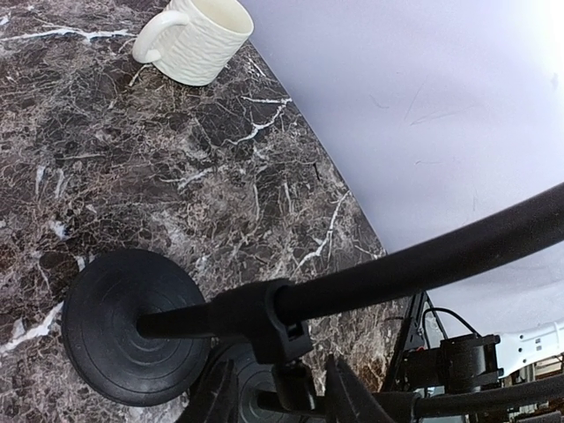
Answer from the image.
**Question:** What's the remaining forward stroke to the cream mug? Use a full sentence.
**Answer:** Measured along the approach axis, the fingertips are short of the cream mug by 23.9 cm.

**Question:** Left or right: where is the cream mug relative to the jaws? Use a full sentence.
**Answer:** Relative to my fingers, the cream mug is on my left.

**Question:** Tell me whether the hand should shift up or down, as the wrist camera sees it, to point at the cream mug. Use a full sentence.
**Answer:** The gripper, to aim squarely at the cream mug, must move in the image up.

